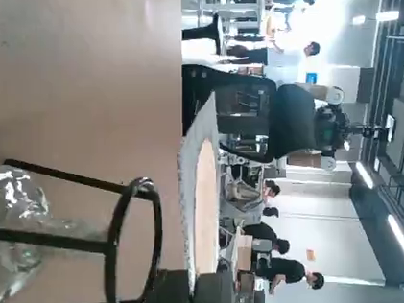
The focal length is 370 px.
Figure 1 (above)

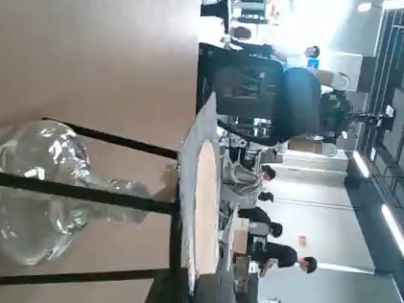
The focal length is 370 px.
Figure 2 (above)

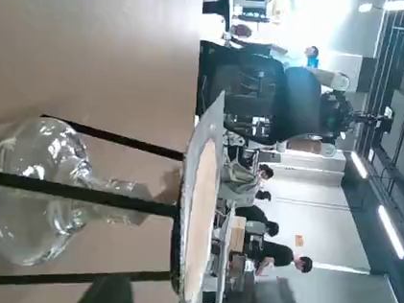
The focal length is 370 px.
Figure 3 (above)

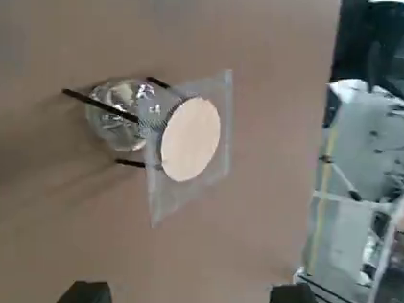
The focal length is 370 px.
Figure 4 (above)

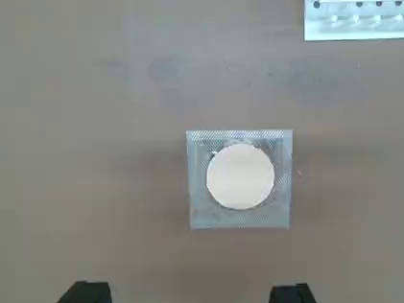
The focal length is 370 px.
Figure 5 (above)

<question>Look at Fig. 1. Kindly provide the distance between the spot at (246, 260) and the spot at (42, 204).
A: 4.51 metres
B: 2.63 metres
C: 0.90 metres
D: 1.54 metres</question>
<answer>B</answer>
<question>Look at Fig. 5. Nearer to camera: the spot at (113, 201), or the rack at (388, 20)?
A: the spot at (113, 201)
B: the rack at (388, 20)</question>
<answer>B</answer>
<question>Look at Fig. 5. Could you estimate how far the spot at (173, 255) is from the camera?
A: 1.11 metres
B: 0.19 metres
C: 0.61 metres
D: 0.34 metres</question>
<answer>C</answer>
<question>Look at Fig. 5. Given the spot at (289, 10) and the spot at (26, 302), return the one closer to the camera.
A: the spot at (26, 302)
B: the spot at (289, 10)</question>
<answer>B</answer>
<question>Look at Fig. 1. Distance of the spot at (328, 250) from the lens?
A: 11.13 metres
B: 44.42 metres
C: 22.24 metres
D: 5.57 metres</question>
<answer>D</answer>
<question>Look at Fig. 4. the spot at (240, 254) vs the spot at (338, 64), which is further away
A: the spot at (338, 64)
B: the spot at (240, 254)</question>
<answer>A</answer>
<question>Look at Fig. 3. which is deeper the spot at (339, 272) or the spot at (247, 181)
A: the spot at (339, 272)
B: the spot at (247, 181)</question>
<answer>A</answer>
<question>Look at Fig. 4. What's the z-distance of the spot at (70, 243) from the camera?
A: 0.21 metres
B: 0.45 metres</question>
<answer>B</answer>
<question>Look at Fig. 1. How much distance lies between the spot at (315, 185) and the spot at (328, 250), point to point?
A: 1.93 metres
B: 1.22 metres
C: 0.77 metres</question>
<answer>B</answer>
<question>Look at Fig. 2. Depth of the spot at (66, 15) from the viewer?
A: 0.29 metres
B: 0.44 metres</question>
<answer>A</answer>
